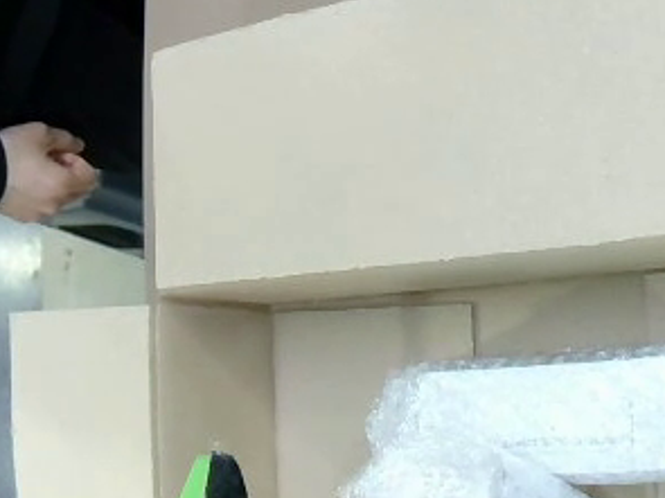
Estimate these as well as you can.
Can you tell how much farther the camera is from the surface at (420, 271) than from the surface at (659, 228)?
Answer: 2.6 in
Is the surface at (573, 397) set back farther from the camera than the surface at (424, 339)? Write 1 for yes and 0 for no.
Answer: 0
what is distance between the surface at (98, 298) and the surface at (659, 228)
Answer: 63.0 in
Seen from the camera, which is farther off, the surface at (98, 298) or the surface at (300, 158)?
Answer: The surface at (98, 298)
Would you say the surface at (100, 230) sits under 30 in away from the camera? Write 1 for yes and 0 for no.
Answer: 0
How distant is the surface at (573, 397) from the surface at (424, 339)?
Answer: 4.9 in
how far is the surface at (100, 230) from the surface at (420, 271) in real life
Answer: 46.1 in
